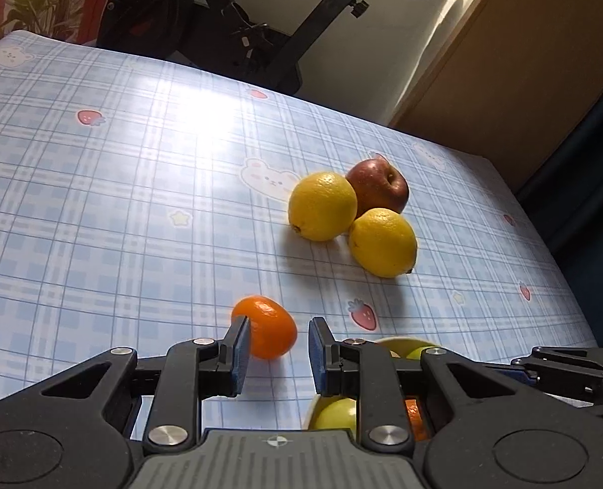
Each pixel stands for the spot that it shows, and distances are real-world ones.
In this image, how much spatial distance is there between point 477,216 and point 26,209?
0.54m

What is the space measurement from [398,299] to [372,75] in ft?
3.74

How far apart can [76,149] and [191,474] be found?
305 mm

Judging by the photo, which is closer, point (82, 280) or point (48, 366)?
point (48, 366)

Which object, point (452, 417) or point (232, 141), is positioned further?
point (232, 141)

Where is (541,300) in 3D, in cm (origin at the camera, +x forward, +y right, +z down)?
(46.1, 35.0, 8.2)

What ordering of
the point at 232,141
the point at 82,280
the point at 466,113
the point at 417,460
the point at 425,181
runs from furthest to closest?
the point at 466,113
the point at 425,181
the point at 232,141
the point at 82,280
the point at 417,460

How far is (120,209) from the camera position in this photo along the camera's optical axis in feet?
0.85

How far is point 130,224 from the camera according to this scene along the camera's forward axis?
25.5cm

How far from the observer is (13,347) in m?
0.17

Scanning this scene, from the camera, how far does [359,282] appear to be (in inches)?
12.77

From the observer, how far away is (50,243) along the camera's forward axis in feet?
0.70

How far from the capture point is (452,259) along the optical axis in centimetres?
41.3

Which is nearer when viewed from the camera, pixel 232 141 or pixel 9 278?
pixel 9 278

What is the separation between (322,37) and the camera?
1181 millimetres

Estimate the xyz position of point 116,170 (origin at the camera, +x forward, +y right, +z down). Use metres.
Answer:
(0.279, -0.152, -0.061)

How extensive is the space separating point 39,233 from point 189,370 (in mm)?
206

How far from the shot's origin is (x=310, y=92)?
1.33 meters

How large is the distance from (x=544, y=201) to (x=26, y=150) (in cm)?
88.7

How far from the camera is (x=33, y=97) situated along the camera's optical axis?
11.07 inches

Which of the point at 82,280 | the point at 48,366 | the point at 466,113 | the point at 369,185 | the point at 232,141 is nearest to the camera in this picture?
the point at 48,366

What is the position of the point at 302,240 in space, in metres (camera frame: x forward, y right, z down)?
(0.325, 0.001, -0.003)

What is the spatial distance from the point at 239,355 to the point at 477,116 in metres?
0.72
